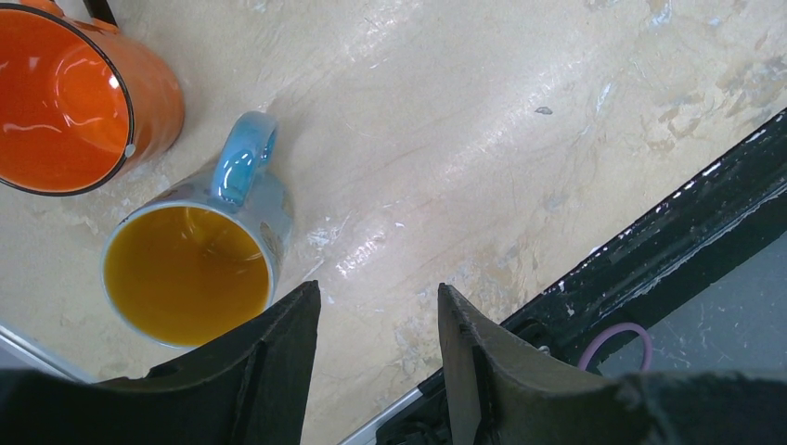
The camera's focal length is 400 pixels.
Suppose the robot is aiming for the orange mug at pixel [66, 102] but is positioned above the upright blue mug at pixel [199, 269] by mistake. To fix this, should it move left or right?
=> left
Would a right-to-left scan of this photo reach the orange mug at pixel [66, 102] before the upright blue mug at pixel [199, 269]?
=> no
